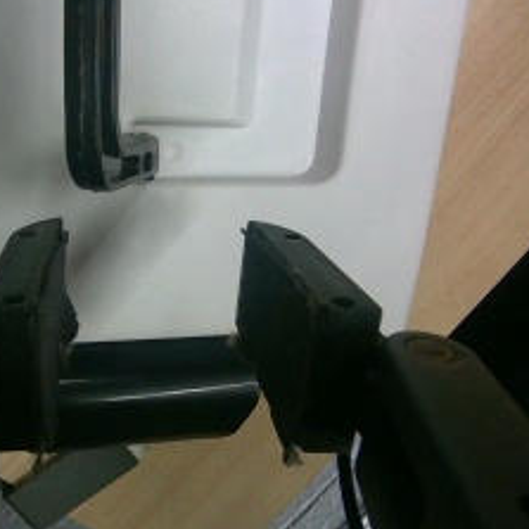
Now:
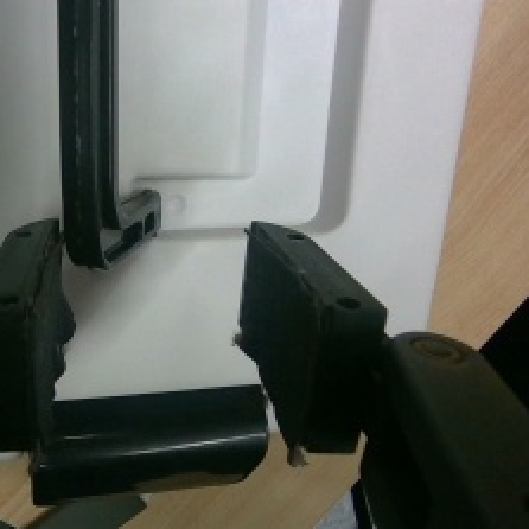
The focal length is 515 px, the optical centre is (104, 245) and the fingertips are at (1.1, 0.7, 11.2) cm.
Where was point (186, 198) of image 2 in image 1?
[183, 145]
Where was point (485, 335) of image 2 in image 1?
[472, 302]
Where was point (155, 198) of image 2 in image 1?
[153, 140]
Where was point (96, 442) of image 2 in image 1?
[98, 386]
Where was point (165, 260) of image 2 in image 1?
[162, 205]
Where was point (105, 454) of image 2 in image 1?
[107, 398]
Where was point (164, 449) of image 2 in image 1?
[164, 394]
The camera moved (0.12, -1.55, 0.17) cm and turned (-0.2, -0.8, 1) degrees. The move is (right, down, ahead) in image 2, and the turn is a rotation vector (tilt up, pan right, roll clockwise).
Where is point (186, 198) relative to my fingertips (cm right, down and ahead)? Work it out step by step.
Same point in image 1: (183, 145)
Lens distortion: small
Corrected for the turn = (183, 145) rotated by (0.2, 0.8, -1) degrees = (189, 141)
Disparity in y = 141 - 198 = -57 px
Pixels from centre = 141 - 245 = -104 px
Depth = (focal length * move down - pixels from centre * move ahead) / disparity = (515 * (-1.55) - (-104) * 0.17) / (-57) = (-798.25 - (-17.68)) / (-57) = -780.57 / (-57) = 13.7 cm
Right of the camera = (x - centre x) * depth / focal length = (186 - 104) * 13.7 / 515 = 2.2 cm
Down from the camera = (y - centre y) * depth / focal length = (198 - 245) * 13.7 / 515 = -1.3 cm
From the fingertips = (right, down, depth) - fingertips = (2.2, -1.3, 13.7) - (1.1, 0.7, 11.2) = (1.1, -2.0, 2.5) cm
Between the fingers? no
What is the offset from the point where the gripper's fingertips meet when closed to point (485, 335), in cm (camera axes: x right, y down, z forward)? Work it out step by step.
Same point in image 1: (472, 302)
Lens distortion: small
Corrected for the turn = (472, 302) rotated by (0.2, 0.8, -1) degrees = (484, 294)
Disparity in y = 294 - 335 = -41 px
Pixels from centre = 294 - 245 = 49 px
Depth = (focal length * move down - pixels from centre * move ahead) / disparity = (515 * (-1.55) - 49 * 0.17) / (-41) = (-798.25 - 8.33) / (-41) = -806.58 / (-41) = 19.7 cm
Right of the camera = (x - centre x) * depth / focal length = (485 - 104) * 19.7 / 515 = 14.6 cm
Down from the camera = (y - centre y) * depth / focal length = (335 - 245) * 19.7 / 515 = 3.4 cm
From the fingertips = (right, down, depth) - fingertips = (14.6, 3.4, 19.7) - (1.1, 0.7, 11.2) = (13.5, 2.7, 8.5) cm
Between the fingers? no
